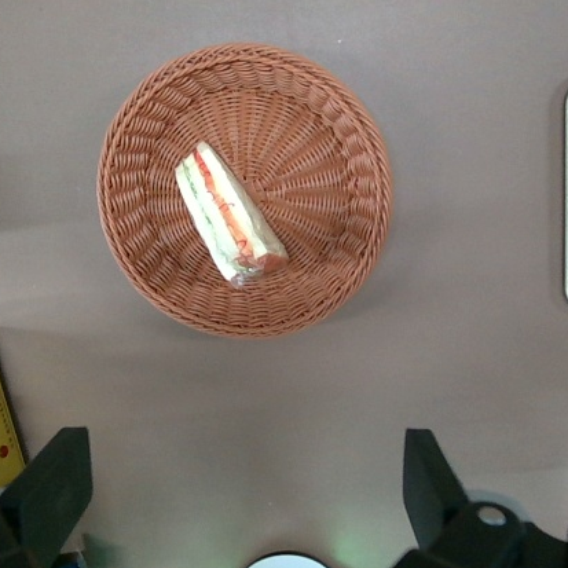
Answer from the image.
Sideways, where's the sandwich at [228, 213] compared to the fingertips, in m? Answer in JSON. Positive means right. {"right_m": -0.043}
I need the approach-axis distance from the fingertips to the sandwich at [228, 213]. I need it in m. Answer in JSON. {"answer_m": 0.342}
